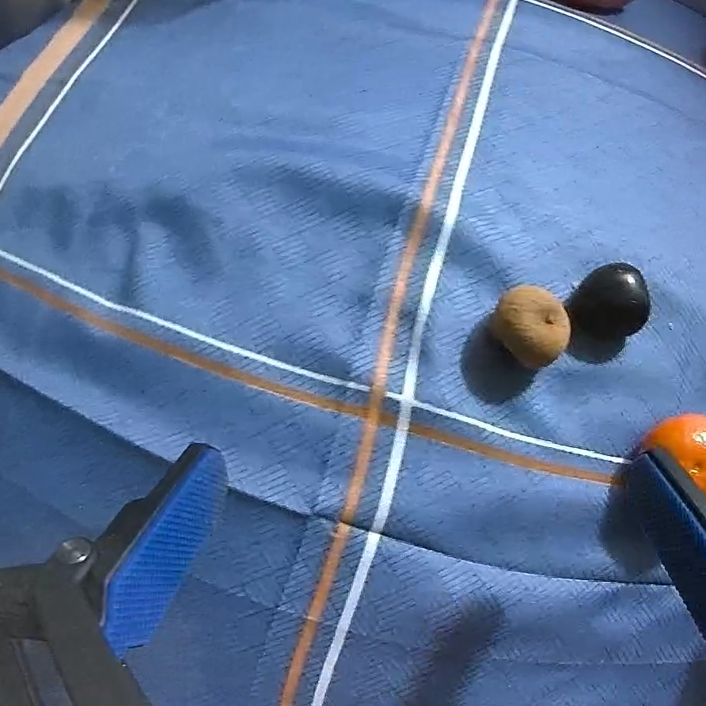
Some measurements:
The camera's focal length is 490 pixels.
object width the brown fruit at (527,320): 3 cm
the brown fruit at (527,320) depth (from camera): 15 cm
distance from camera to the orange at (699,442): 13 cm
